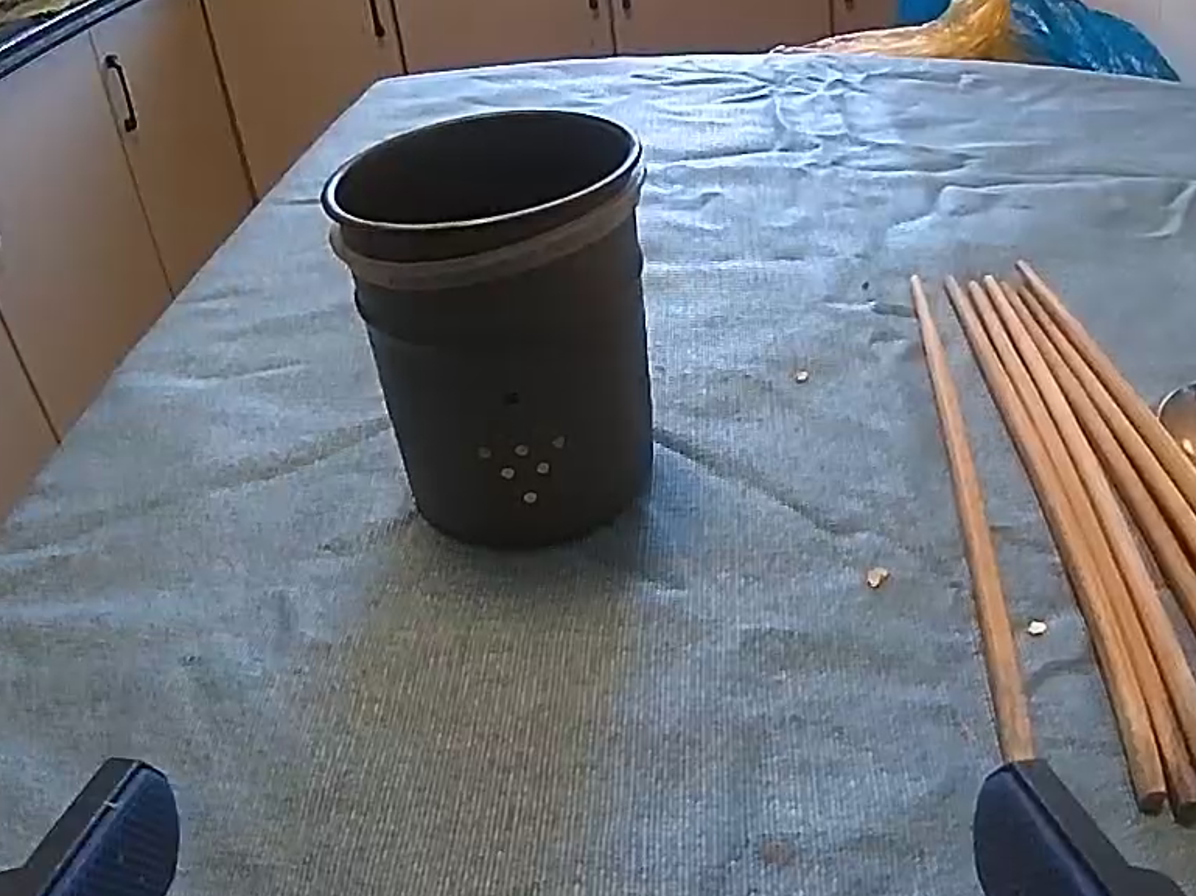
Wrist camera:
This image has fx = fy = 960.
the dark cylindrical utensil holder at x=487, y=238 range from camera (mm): 210
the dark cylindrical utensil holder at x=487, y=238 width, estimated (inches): 2.8
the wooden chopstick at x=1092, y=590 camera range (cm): 23.0
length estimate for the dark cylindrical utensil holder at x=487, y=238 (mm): 125
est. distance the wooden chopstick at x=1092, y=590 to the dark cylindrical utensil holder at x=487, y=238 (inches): 7.1
